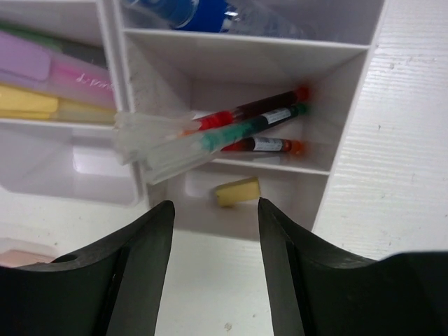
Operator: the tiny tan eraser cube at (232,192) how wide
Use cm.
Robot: 1.6 centimeters
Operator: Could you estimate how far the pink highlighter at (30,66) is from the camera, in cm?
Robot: 13.4 centimeters
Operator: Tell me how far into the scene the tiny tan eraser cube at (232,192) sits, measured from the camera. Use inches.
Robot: 8.6 inches
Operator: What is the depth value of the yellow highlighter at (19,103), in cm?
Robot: 14.6 centimeters
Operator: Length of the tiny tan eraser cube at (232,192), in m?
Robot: 0.034 meters
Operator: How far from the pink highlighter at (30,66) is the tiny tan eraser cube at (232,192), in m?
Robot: 0.148 meters
